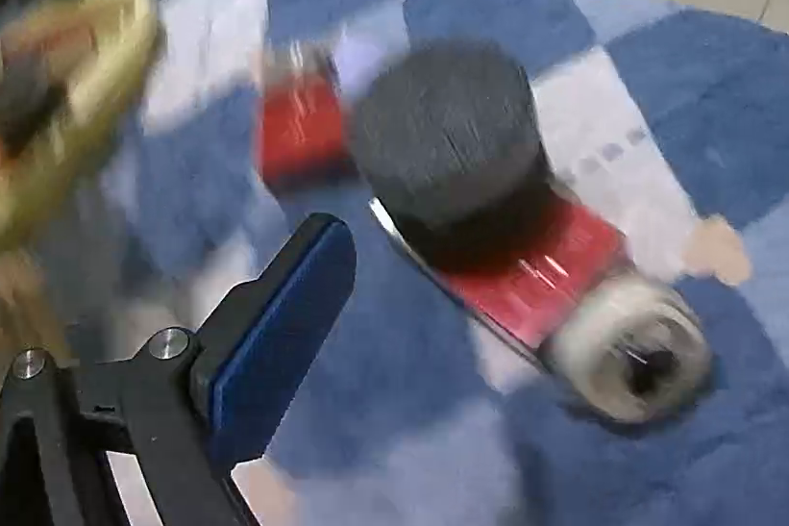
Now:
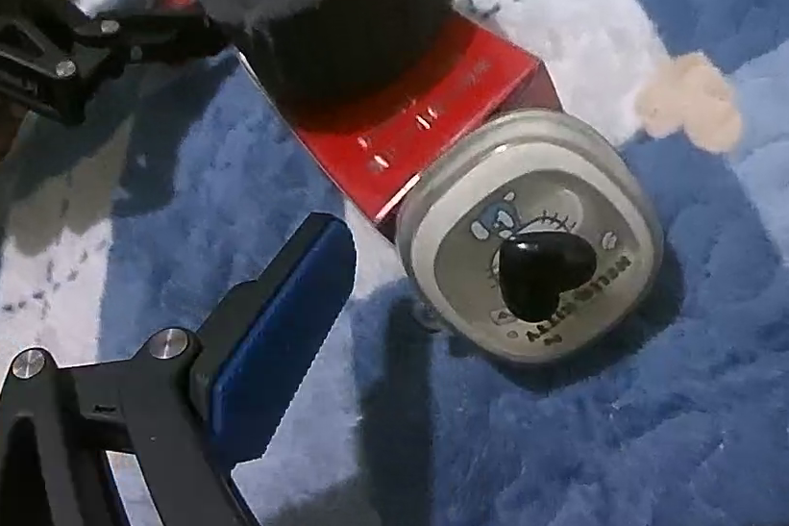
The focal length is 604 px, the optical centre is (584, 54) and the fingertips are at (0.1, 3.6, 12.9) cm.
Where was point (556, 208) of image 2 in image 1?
[657, 335]
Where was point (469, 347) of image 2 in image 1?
[589, 415]
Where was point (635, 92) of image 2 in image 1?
[678, 245]
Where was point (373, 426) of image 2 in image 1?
[526, 472]
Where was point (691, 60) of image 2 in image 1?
[713, 220]
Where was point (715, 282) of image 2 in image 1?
[741, 366]
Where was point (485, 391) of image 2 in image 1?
[598, 441]
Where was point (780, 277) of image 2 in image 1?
[777, 363]
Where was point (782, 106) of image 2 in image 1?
[775, 251]
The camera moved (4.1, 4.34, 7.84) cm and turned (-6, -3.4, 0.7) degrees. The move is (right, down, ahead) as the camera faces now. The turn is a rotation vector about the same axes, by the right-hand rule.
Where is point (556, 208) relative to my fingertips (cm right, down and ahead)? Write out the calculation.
In image 1: (657, 335)
Lens distortion: large, but it mostly cancels out here
Without the rotation = (657, 335) rotated by (6, 3.4, -0.7) degrees = (693, 262)
Parallax in x = 693 - 556 = 137 px
Pixels from centre = 693 - 584 = 109 px
Depth = (focal length · move right - pixels from centre · move ahead) / parallax = (604 · 4.1 - 109 · 7.84) / 137 = (2476.4 - 854.56) / 137 = 1621.84 / 137 = 11.8 cm
Right of the camera = (x - centre x) · depth / focal length = (556 - 584) · 11.8 / 604 = -0.5 cm
Down from the camera = (y - centre y) · depth / focal length = (208 - 54) · 11.8 / 604 = 3.0 cm
From the fingertips = (right, down, depth) - fingertips = (-0.5, 3.0, 11.8) - (0.1, 3.6, 12.9) = (-0.6, -0.6, -1.1) cm
Would closing now pinch that exact spot? yes
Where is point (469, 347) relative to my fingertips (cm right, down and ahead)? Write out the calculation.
In image 1: (589, 415)
Lens distortion: too large to triangulate
Estimated depth ≈ 12.9 cm
Right of the camera ≈ -2.7 cm
Down from the camera ≈ 6.9 cm
From the fingertips = (right, down, depth) - fingertips = (-2.7, 6.9, 12.9) - (0.1, 3.6, 12.9) = (-2.8, 3.3, 0.0) cm
Would closing now pinch that exact spot? no
